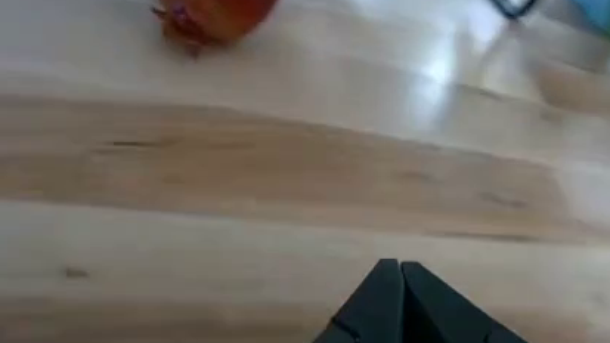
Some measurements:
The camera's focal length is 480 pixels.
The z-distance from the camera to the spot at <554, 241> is 194 millimetres.
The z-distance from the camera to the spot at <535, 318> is 166 millimetres.
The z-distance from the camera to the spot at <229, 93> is 177 millimetres.
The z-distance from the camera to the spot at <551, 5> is 337 millimetres.
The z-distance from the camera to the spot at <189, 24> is 167 millimetres.
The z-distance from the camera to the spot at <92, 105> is 154 millimetres.
